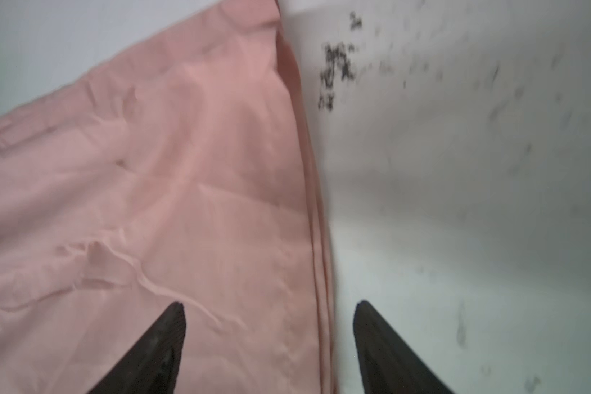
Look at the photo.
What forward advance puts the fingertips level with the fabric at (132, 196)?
Around 99 mm to go.
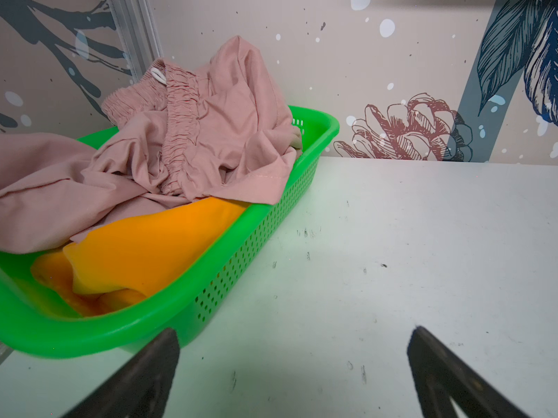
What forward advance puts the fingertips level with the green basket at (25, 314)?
Around 22 mm to go.
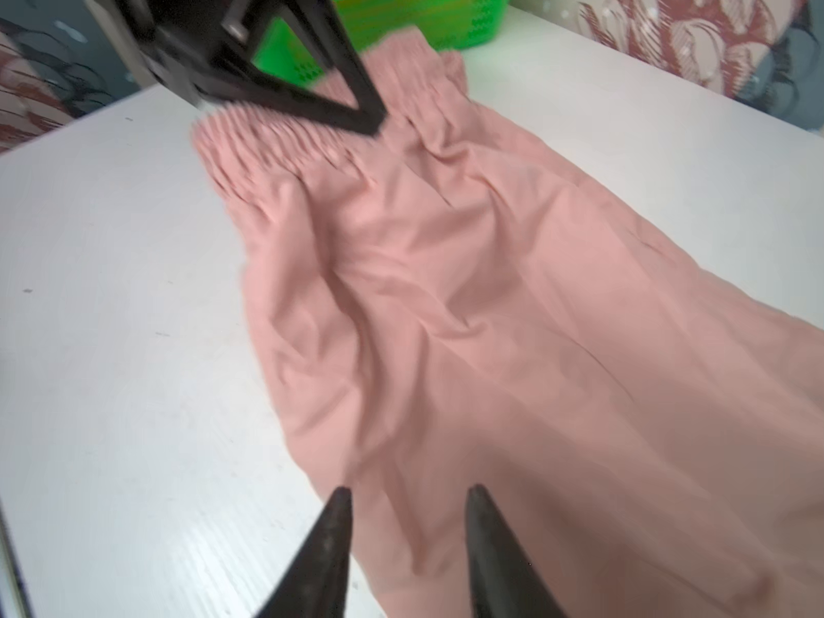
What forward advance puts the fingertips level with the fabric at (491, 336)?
Around 105 mm to go.
